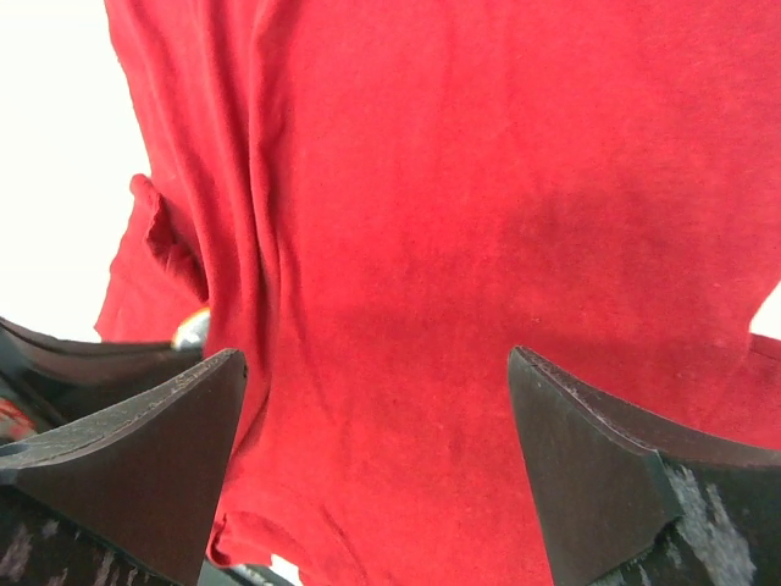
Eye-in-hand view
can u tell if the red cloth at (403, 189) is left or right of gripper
right
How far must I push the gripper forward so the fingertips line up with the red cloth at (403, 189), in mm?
118 millimetres
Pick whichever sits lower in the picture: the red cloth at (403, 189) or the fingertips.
the fingertips
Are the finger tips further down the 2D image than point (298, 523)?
no
